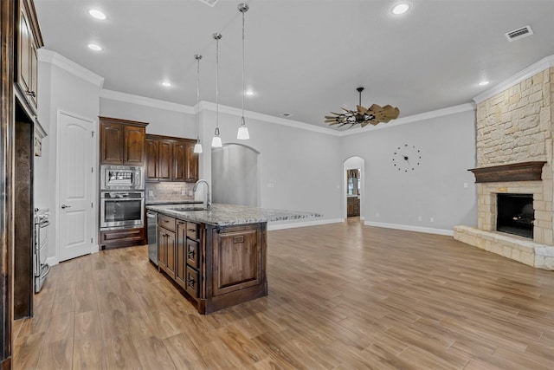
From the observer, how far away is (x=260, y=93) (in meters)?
5.76

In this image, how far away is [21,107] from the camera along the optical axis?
6.61 ft

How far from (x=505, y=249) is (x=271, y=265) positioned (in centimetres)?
408

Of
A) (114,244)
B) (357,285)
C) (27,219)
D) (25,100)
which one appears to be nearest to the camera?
(25,100)

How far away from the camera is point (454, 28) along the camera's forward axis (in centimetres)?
339

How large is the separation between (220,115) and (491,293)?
6.01 metres

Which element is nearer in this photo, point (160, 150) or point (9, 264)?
point (9, 264)

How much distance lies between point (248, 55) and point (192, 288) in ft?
11.2

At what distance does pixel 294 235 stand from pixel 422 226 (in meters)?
3.52

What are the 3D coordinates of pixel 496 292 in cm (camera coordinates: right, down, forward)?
(251, 123, 304)

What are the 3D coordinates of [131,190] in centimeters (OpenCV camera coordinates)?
(-292, 10, 532)

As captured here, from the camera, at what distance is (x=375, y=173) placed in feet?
27.3

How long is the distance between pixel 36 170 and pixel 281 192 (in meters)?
5.43

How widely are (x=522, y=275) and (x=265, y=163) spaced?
18.6 feet

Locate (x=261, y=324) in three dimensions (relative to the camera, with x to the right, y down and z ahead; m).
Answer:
(-0.13, 1.24, 2.36)

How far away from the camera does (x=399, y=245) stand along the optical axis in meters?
5.51

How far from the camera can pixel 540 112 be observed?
4395 millimetres

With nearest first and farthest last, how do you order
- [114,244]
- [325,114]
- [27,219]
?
[27,219], [114,244], [325,114]

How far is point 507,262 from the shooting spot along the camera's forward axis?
4234 mm

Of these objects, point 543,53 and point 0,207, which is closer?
point 0,207

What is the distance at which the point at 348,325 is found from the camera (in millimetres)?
2332

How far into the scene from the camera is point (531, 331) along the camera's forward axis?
7.30ft

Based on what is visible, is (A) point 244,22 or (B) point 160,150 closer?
(A) point 244,22
